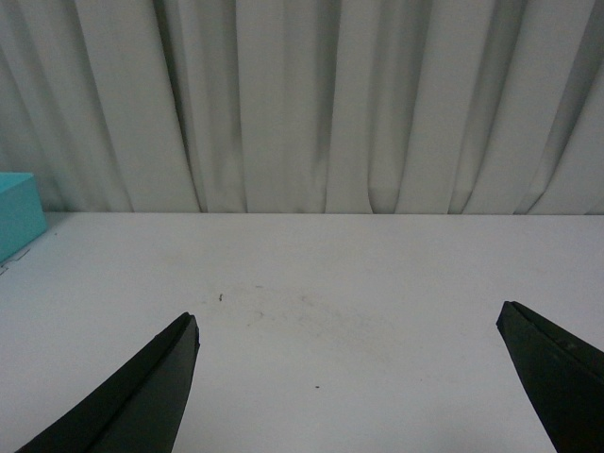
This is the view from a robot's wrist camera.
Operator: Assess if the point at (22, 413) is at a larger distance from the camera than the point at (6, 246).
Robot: Nope
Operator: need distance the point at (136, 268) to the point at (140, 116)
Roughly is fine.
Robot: 223 millimetres
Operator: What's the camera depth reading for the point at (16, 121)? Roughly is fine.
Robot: 556 millimetres
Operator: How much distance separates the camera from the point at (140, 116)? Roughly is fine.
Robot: 537 millimetres
